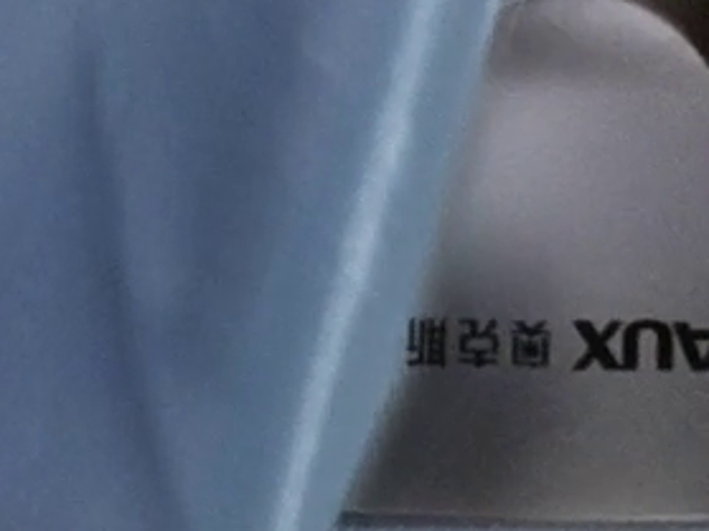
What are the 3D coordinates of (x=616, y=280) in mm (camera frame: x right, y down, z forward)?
(21, 1, 71)

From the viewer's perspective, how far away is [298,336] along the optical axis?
0.062m

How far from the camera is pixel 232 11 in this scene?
0.219ft

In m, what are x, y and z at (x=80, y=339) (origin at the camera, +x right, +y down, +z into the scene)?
(-0.022, 0.006, 0.069)

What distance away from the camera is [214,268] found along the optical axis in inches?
2.55

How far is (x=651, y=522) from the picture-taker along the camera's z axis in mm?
67

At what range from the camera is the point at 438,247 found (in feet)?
0.238

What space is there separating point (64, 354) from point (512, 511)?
0.124 ft

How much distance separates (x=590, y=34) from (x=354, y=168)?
0.092 feet

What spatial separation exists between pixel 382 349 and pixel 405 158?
15 millimetres

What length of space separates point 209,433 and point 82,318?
0.047ft

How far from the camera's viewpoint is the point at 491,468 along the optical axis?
7.0 centimetres

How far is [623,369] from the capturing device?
6.9 cm

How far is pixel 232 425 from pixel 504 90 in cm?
3.6

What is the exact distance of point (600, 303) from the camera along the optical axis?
70 mm

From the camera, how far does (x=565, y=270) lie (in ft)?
0.234

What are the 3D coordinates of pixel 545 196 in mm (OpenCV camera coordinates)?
(16, -6, 73)
